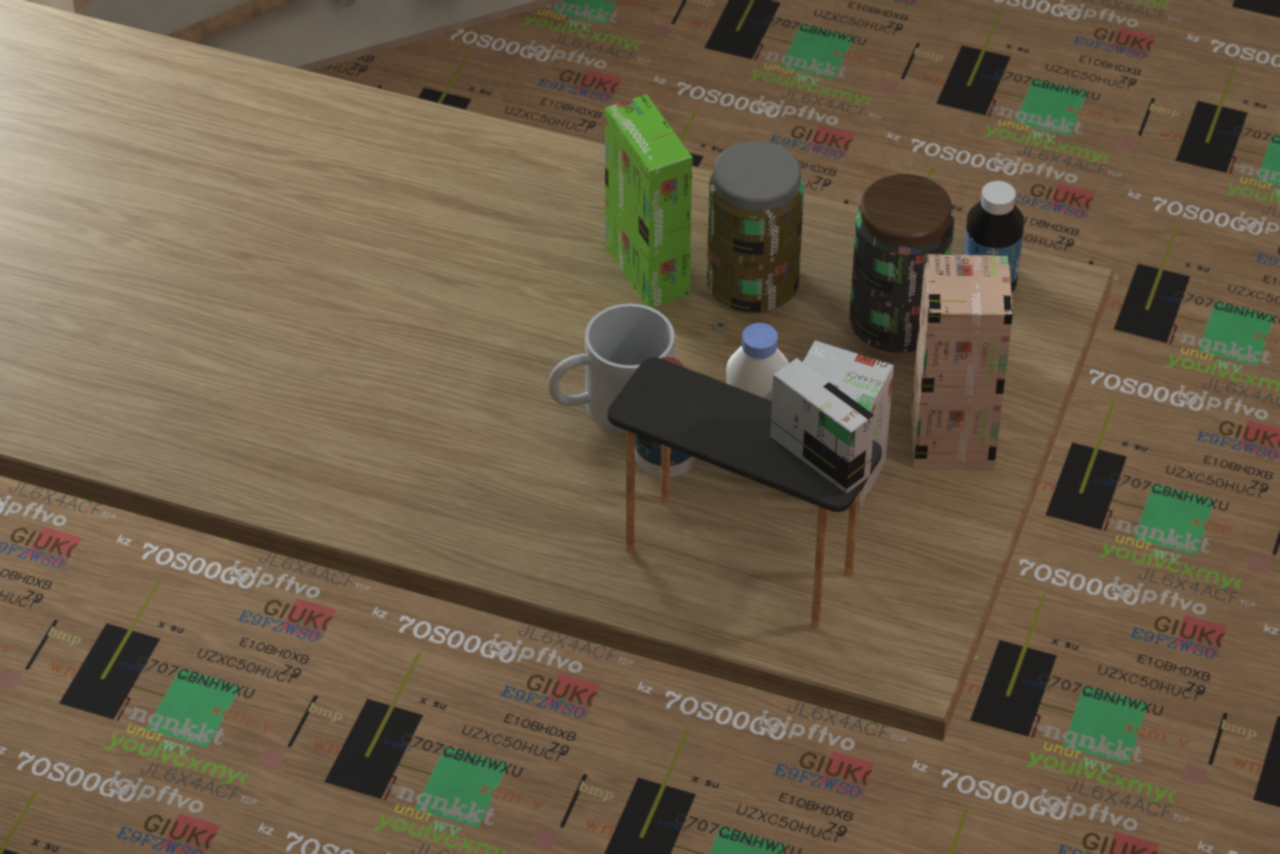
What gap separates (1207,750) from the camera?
3.804 m

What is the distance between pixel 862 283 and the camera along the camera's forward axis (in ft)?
10.108

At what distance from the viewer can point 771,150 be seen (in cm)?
309.6

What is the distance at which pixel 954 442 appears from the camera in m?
3.007

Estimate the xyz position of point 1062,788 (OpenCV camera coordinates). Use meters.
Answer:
(0.459, 0.393, 3.768)

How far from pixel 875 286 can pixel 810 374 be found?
31.1 cm

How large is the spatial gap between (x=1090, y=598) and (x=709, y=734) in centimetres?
47.8

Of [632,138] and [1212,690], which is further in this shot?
[1212,690]

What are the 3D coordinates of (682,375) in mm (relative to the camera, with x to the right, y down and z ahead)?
(35, -43, 2877)

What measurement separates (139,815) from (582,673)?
20.24 inches

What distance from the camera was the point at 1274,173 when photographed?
14.512 ft

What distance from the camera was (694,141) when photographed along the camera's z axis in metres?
4.459

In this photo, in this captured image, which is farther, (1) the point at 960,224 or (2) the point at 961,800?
(1) the point at 960,224

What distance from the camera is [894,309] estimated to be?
121.22 inches

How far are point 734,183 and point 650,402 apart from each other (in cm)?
29.7

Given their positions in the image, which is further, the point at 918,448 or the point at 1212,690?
the point at 1212,690

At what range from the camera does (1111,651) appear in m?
3.897

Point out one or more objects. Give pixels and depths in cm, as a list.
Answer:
- jar (896, 257): 303.1 cm
- box (648, 200): 306.3 cm
